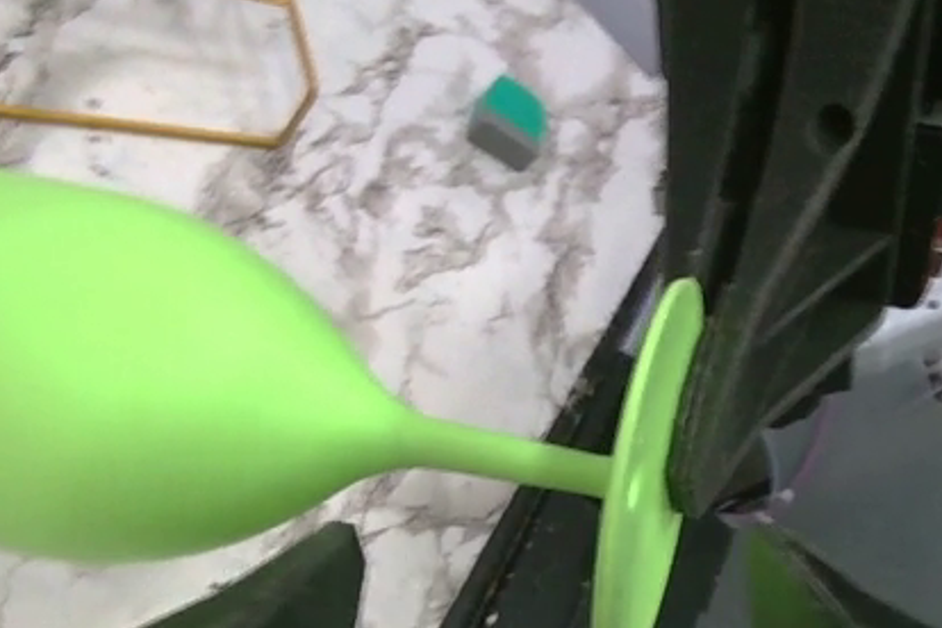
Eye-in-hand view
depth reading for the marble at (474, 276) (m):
0.519
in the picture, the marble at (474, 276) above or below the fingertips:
above
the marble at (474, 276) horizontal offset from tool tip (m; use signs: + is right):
-0.063
